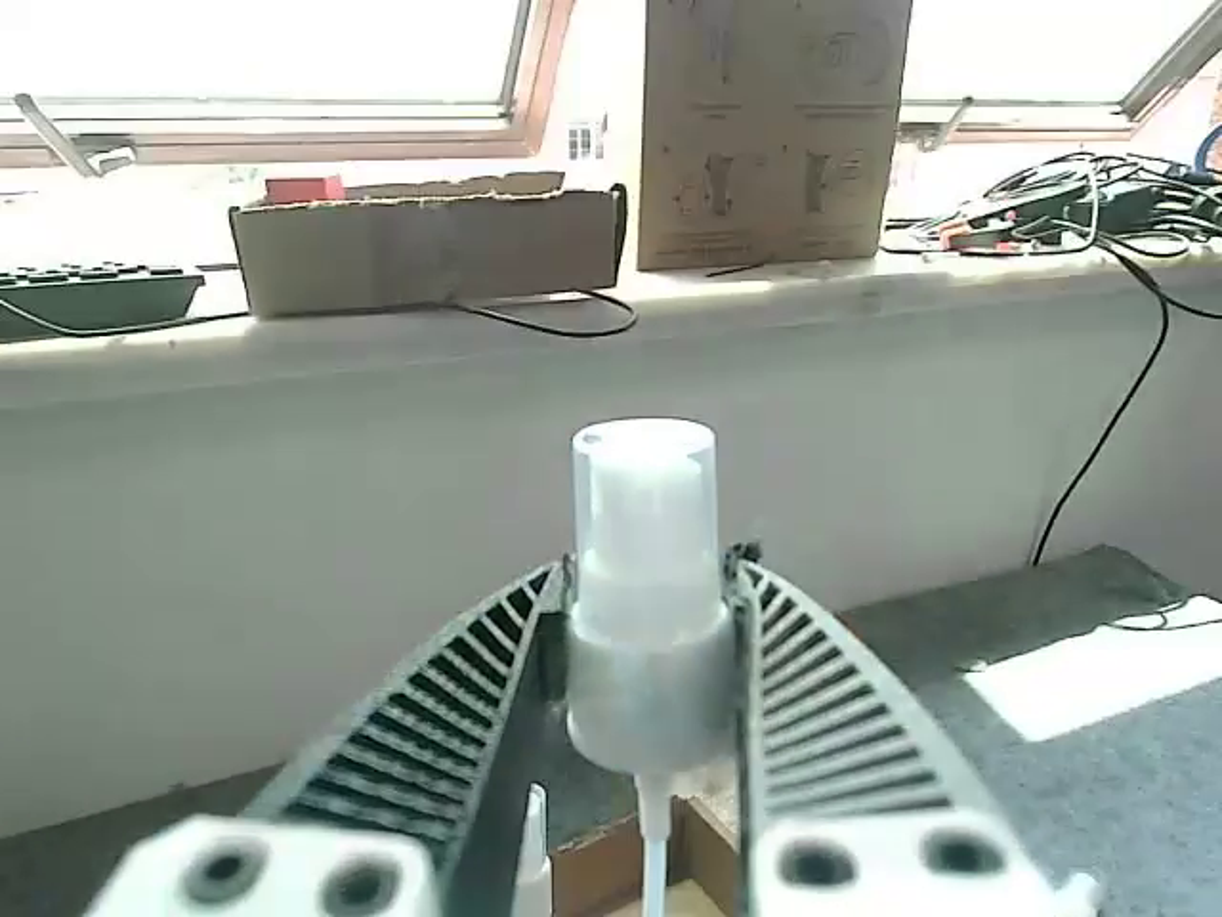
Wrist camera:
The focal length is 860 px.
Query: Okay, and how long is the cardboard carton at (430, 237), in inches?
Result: 7.2 in
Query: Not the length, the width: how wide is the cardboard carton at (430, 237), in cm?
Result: 5.2 cm
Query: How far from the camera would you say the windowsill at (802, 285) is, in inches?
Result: 20.4 in
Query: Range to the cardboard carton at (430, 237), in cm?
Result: 40.8 cm
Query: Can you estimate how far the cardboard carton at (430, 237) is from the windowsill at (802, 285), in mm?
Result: 228 mm
